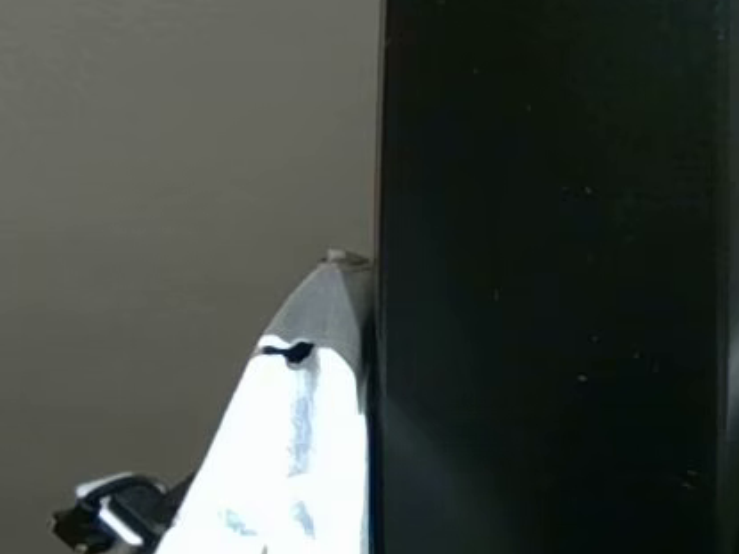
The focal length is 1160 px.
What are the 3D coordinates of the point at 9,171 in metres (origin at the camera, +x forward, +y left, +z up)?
(0.710, 0.212, 0.062)

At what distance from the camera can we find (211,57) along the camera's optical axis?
29.30 inches

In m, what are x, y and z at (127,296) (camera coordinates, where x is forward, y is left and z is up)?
(0.816, 0.166, -0.014)

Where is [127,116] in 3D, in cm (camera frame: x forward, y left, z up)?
(73.5, 14.7, 9.8)

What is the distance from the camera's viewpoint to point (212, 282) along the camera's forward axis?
2.797 ft

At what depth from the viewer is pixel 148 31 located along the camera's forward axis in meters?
0.709

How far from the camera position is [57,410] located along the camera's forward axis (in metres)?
0.835

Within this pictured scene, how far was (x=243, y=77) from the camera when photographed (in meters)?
0.765

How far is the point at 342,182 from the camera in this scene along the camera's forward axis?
0.868m

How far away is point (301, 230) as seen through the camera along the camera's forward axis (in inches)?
34.36

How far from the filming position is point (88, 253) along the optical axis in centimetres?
77.5

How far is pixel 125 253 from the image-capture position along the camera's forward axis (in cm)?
79.2
